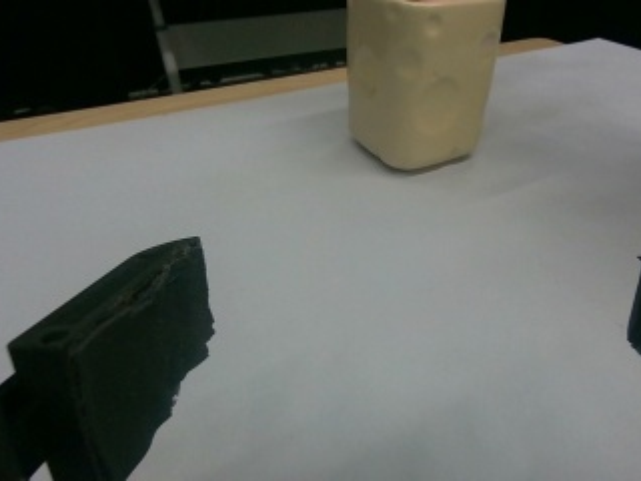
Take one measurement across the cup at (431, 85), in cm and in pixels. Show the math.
True size ≈ 10.0 cm
Edges: (347, 85), (489, 85)
Size in the image = 489 - 347 = 142 px
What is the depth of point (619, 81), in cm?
48.4
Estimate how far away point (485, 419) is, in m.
0.171
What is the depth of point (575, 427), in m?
0.169
